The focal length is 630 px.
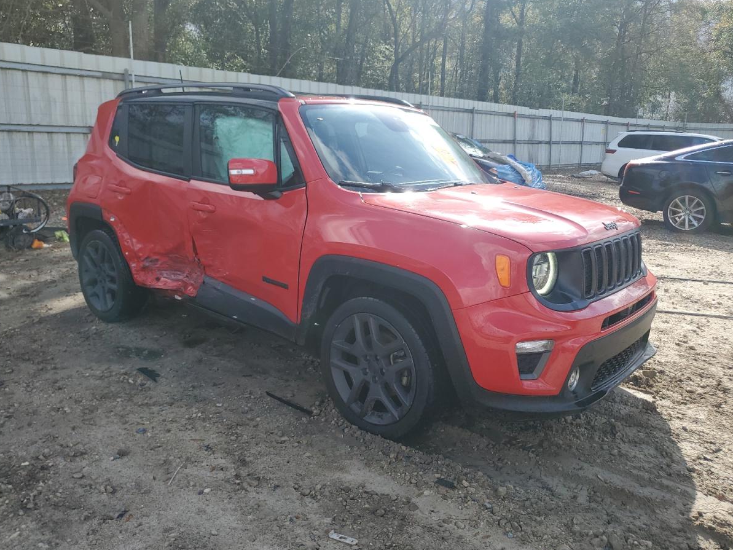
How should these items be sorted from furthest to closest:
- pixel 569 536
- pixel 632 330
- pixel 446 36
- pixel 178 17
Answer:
pixel 446 36
pixel 178 17
pixel 632 330
pixel 569 536

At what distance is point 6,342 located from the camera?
5000 millimetres

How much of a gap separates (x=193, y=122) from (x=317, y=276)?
1710 mm

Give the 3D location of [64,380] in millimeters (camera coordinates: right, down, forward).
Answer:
(-2035, 711, 4292)

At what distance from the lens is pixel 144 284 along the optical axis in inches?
190

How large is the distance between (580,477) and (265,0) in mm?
34294

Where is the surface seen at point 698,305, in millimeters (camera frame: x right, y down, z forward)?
(3217, 298, 6090)

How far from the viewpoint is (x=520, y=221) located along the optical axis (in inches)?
126

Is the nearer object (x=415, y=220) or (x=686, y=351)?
(x=415, y=220)

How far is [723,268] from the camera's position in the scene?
7758mm

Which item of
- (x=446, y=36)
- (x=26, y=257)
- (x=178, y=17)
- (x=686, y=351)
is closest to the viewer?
(x=686, y=351)

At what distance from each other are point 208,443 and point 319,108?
2104 mm

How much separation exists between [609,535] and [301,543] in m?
1.32

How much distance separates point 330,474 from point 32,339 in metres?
3.15

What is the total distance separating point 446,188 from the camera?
3845 mm

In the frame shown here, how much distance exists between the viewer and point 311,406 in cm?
396

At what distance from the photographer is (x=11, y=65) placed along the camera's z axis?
34.7 ft

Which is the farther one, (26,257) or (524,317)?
(26,257)

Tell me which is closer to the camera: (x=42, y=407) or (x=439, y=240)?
(x=439, y=240)

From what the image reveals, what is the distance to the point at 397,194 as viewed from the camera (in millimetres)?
3545

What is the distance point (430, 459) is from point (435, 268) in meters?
1.03

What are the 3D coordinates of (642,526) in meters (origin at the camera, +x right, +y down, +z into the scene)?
(1.23, 1.12, 2.82)

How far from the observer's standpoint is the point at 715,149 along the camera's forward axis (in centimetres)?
1006
